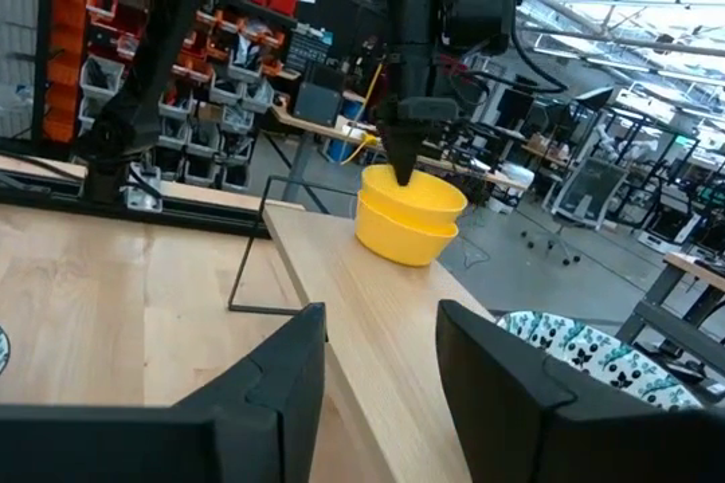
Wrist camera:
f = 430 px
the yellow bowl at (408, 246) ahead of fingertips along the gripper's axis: 317 millimeters
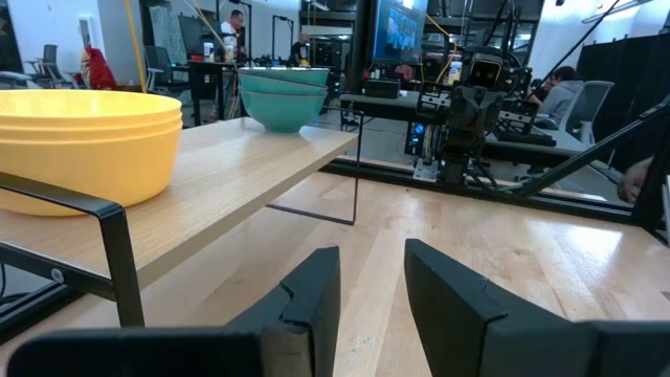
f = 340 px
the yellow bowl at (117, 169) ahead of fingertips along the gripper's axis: 97 millimeters
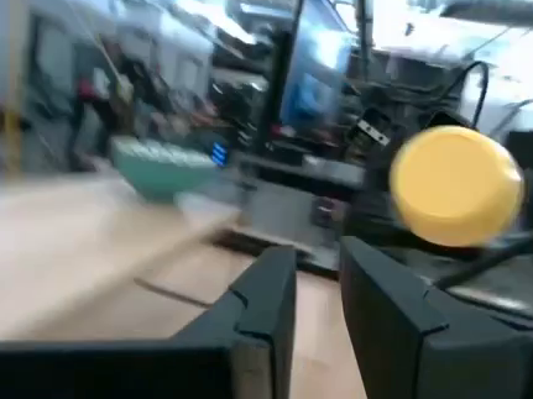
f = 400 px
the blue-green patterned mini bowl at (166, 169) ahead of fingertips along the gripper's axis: 333 millimeters
